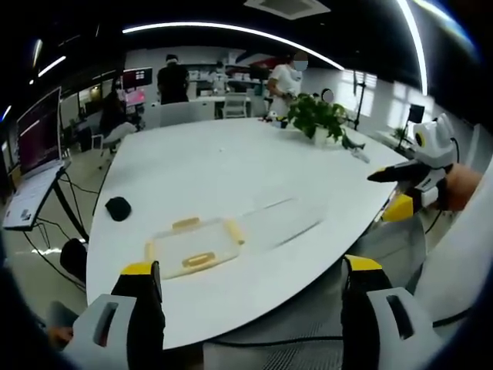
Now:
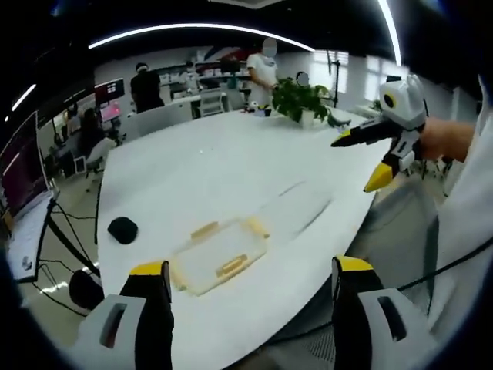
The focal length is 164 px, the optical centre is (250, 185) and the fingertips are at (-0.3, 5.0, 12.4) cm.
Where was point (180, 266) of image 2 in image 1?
[155, 250]
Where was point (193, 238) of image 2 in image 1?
[174, 228]
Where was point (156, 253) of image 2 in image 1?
[141, 234]
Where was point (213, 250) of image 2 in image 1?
[189, 243]
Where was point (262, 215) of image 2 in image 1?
[243, 222]
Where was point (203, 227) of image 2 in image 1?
[184, 220]
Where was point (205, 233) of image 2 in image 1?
[185, 226]
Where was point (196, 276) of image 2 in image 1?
[166, 262]
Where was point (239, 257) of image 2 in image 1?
[206, 253]
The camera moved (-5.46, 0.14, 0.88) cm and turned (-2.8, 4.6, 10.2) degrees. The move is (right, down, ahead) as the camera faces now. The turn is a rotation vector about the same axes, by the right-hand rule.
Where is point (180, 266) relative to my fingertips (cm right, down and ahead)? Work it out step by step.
Same point in image 1: (155, 250)
Lens distortion: too large to triangulate
Estimated depth: about 25.9 cm
Right of the camera: about -13.2 cm
Down from the camera: about 15.3 cm
Offset = (right, down, depth) - fingertips = (-13.2, 15.3, 25.9) - (-0.3, 5.0, 12.4) = (-12.9, 10.3, 13.5) cm
Between the fingers? no
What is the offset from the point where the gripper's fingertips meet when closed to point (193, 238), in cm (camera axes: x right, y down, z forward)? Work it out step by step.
Same point in image 1: (174, 228)
Lens distortion: too large to triangulate
Estimated depth: about 30.2 cm
Right of the camera: about -11.4 cm
Down from the camera: about 10.6 cm
Offset = (right, down, depth) - fingertips = (-11.4, 10.6, 30.2) - (-0.3, 5.0, 12.4) = (-11.1, 5.6, 17.8) cm
Between the fingers? no
